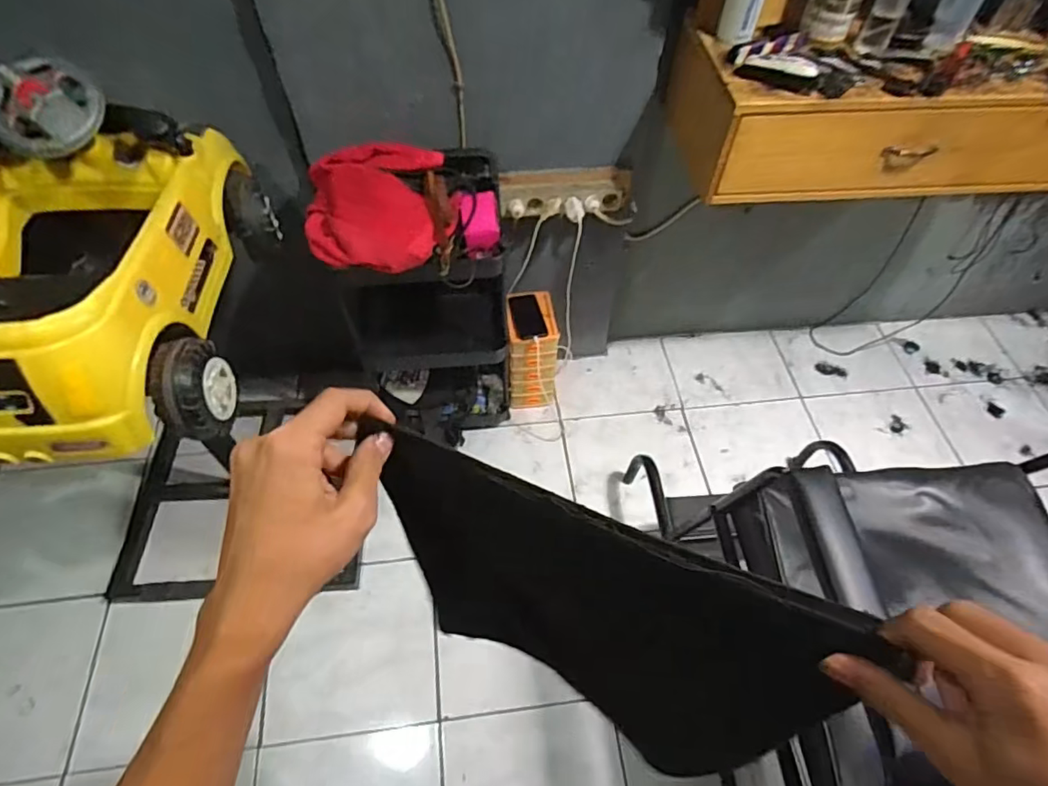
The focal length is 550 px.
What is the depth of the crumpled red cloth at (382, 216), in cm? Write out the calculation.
Edges: (304, 227), (434, 227)
Real size: about 25.0 cm
Size in the image = 434 - 304 = 130 px
Distance = focal length * real size / size in the image = 550 * 25.0 / 130 = 105.8 cm
